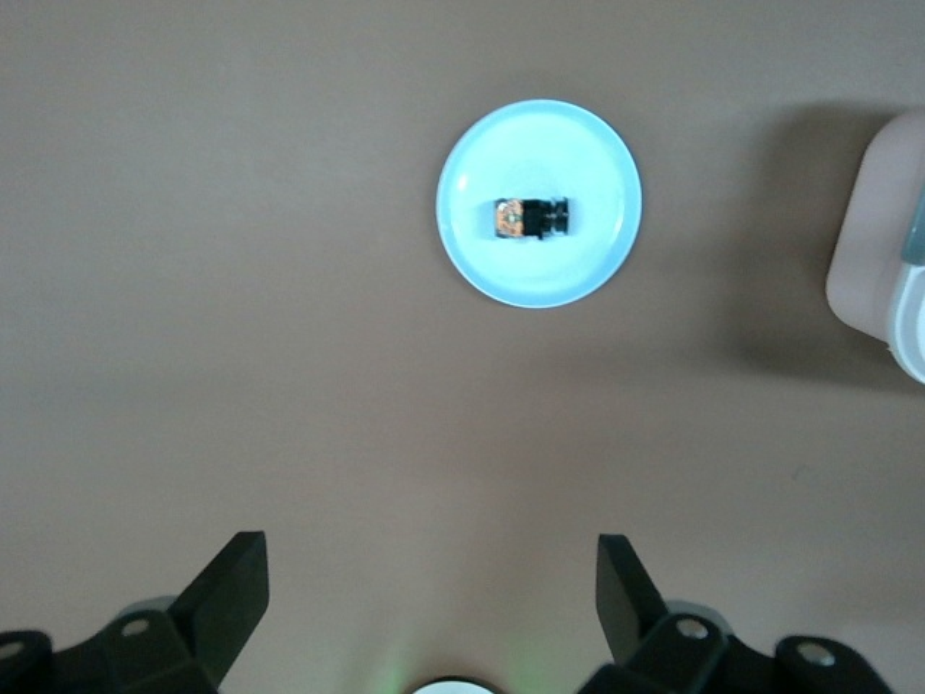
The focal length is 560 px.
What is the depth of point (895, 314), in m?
0.400
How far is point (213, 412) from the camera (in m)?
0.602
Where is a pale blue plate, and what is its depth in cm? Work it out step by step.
Position in the image: (544, 151)
Endpoints: (539, 100), (539, 307)
Size in the image = 307 - 100 = 207 px
Physical size ≈ 18.6 cm
Distance = focal length × physical size / size in the image = 560 × 18.6 / 207 = 50.3 cm
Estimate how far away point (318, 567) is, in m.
0.645
